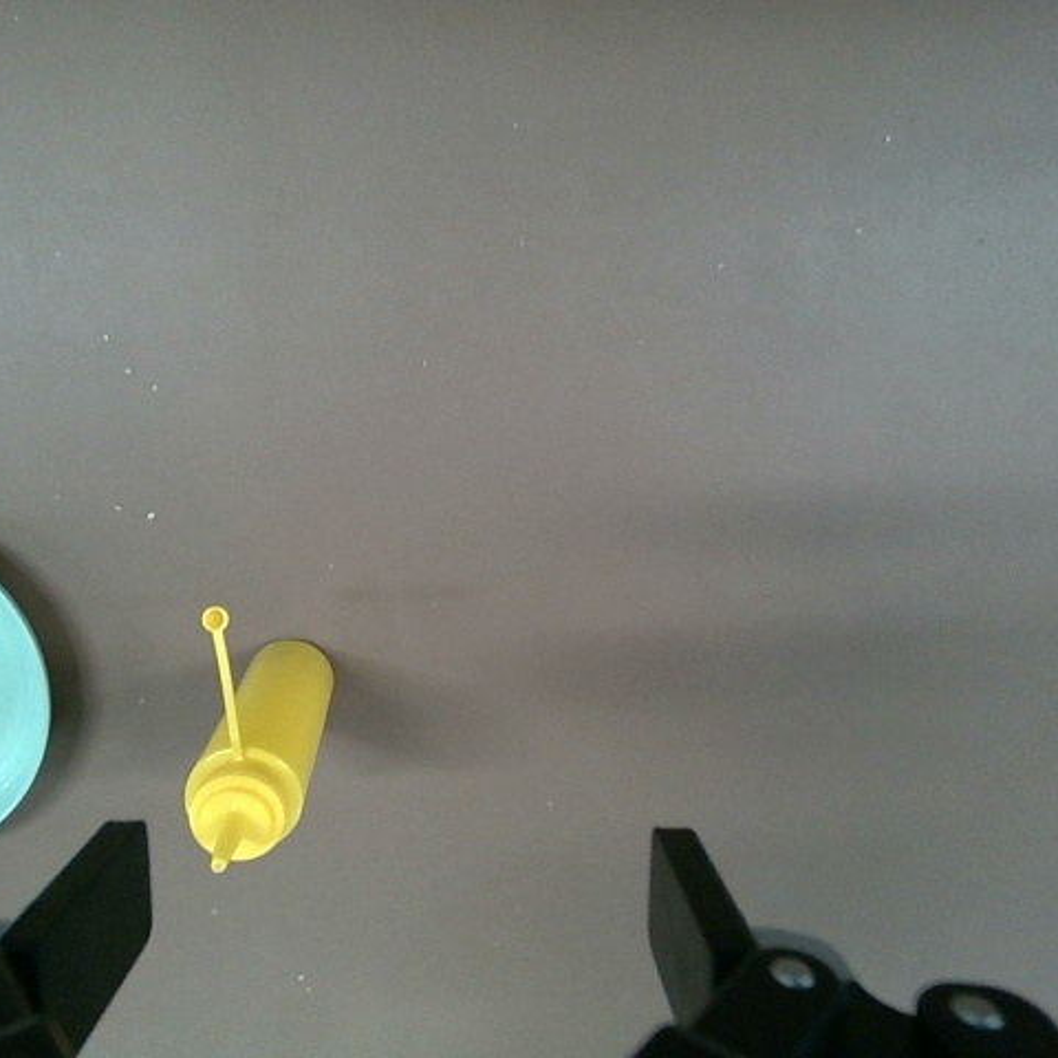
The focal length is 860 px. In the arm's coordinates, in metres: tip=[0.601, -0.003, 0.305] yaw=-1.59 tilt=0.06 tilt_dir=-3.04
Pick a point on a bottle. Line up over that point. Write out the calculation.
Bottle: at (245, 792)
Spot straight below the gripper: (434, 546)
Gap right in the image ≈ -0.073 m
Gap up in the image ≈ -0.069 m
Image right, in the arm's axes = (cos(yaw), sin(yaw)) = (cos(-1.59), sin(-1.59)) = (-0.019, -1.000)
Image up, in the arm's axes = (-sin(yaw), cos(yaw)) = (1.000, -0.019)
Move = gap right × image right + gap up × image up = -0.073 × (-0.019, -1.000) + (-0.069) × (1.000, -0.019) = (-0.068, 0.074) m
Target = tip + move = (0.601, -0.003) + (-0.068, 0.074) = (0.533, 0.071) m
Length of the move = √((-0.068)² + 0.074²) = 0.100 m
Lined up before moving (within 0.02 m)? 0.100 ≥ 0.02, so no
